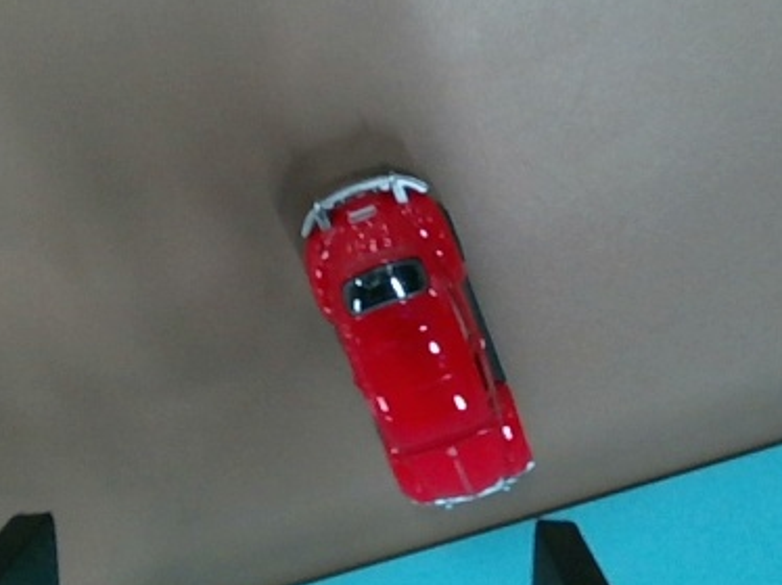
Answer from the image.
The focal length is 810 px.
Prompt: State the distance between the gripper fingertips and the toy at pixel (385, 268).
Response: Estimated at 0.084 meters.

